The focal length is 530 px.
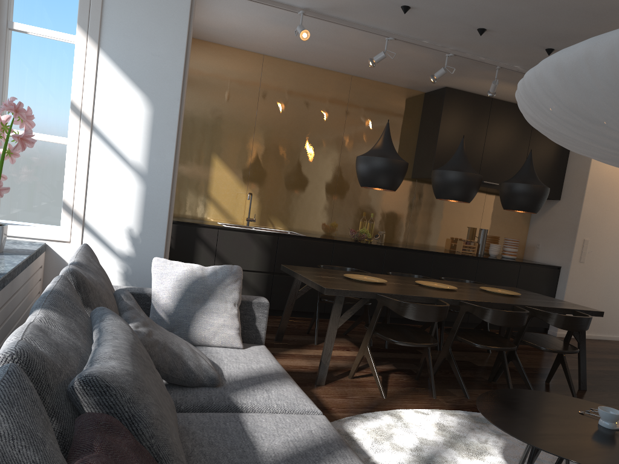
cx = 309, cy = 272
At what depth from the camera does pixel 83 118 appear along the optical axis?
2877 mm

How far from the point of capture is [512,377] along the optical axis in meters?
4.56

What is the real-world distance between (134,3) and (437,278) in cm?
446

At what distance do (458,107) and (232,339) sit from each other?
4727 millimetres

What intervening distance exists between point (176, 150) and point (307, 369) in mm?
1840

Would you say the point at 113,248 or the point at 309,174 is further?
the point at 309,174

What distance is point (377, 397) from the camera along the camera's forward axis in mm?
3591

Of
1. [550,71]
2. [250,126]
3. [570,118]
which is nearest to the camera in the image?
[550,71]

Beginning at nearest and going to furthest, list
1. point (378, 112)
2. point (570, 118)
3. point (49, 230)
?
point (570, 118) → point (49, 230) → point (378, 112)

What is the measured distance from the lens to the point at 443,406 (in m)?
3.61

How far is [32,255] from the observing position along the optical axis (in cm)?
251

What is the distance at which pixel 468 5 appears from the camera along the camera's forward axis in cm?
387

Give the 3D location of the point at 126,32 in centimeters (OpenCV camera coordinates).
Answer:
(-99, -130, 289)

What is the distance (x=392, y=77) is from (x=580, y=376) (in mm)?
3748

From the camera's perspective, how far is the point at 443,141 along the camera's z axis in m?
6.27

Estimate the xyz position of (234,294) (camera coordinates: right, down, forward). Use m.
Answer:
(-0.39, 0.12, 2.80)

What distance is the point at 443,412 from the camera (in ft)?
11.3

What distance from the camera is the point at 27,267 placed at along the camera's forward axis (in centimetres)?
239

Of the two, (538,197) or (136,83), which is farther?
(538,197)

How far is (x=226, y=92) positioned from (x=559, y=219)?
4487mm

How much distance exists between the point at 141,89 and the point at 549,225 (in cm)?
586

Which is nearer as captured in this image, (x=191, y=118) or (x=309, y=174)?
(x=191, y=118)

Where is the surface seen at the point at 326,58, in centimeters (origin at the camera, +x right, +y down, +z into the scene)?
(18, -229, 574)
